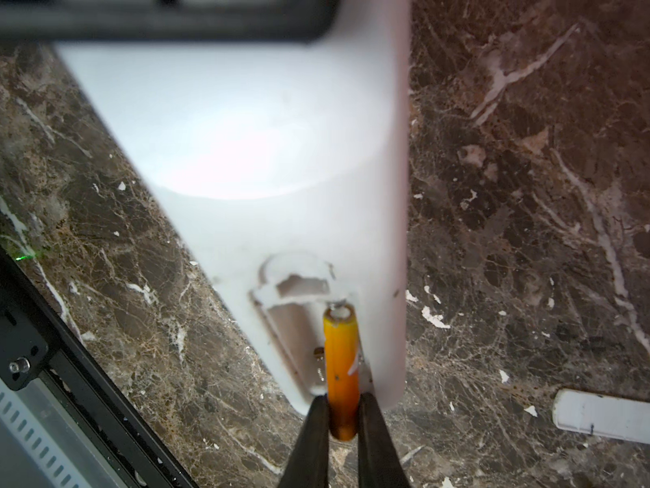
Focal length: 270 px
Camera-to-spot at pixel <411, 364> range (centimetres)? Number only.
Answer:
18.9
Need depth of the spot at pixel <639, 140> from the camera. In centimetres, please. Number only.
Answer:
14.8
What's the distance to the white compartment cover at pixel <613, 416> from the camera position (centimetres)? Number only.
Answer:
15.9
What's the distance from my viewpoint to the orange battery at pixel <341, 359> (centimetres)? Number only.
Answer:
7.3
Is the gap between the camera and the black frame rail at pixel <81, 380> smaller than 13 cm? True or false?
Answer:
false
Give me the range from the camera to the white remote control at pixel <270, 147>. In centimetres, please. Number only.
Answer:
4.0
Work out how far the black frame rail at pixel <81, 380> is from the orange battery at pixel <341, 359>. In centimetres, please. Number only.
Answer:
31.2
